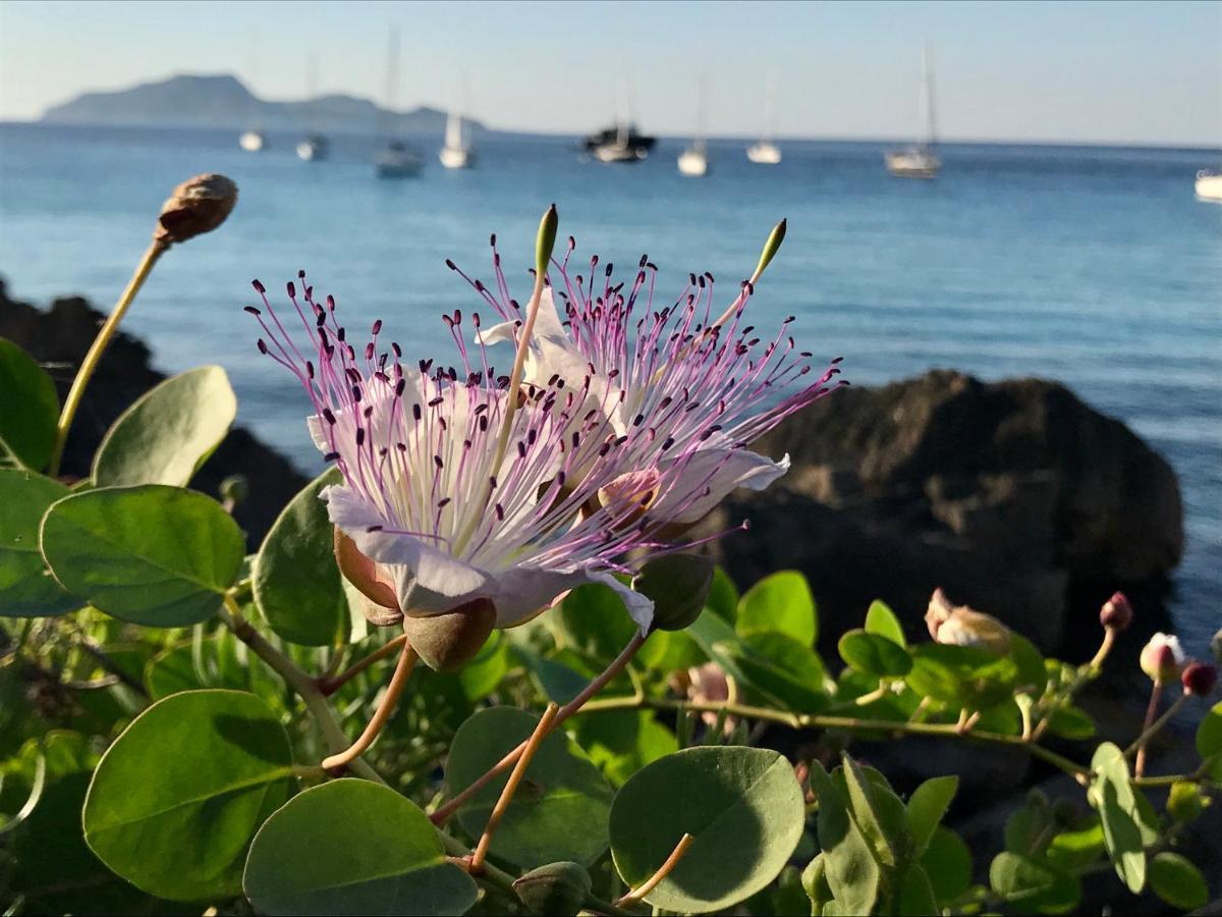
Comparing the plant stem near (841, 722) and the thin twig near (556, 722), the more distant object is the plant stem.
A gripper closing on the green leaf near (187, 794) needs an opening of about 4.2 centimeters.
The Euclidean distance from the plant stem near (841, 722) to the green leaf near (187, 794) measures 17.6 centimeters.
